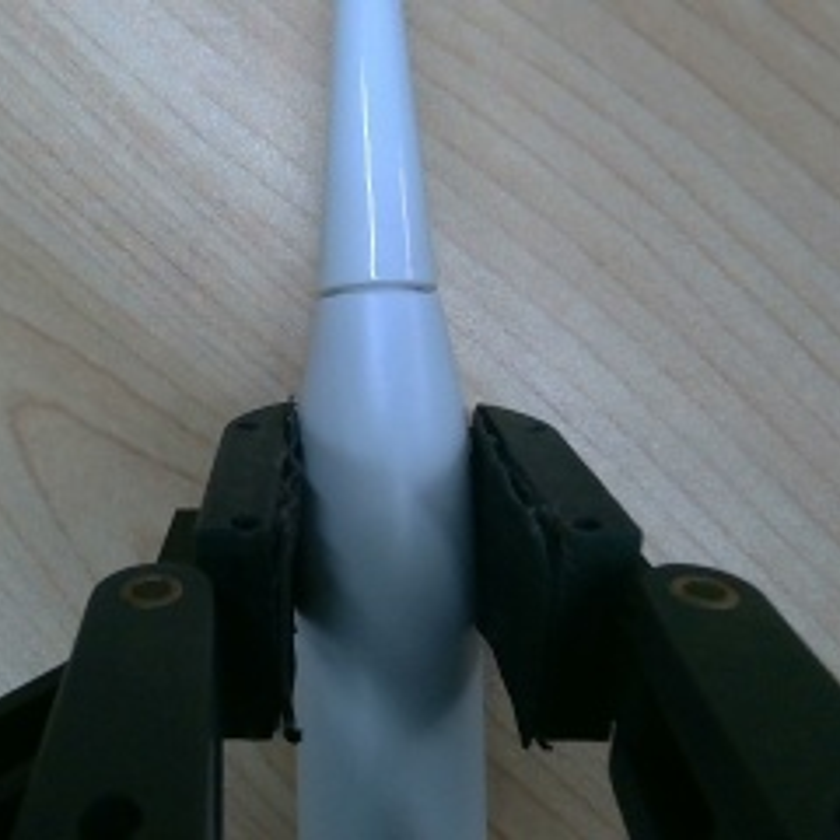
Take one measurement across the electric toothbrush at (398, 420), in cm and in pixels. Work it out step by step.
Actual span ≈ 2.0 cm
Edge pixels: (299, 420), (467, 420)
Apparent span = 467 − 299 = 168 px
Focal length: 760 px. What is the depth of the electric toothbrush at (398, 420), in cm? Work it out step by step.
Distance from the camera = focal length × actual span / apparent span = 760 × 2.0 / 168 = 9.0 cm
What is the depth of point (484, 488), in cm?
8.7
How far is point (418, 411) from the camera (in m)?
0.085
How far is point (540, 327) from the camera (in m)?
0.114
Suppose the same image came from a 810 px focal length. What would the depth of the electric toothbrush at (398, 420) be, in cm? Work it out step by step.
Distance from the camera = focal length × actual span / apparent span = 810 × 2.0 / 168 = 9.6 cm
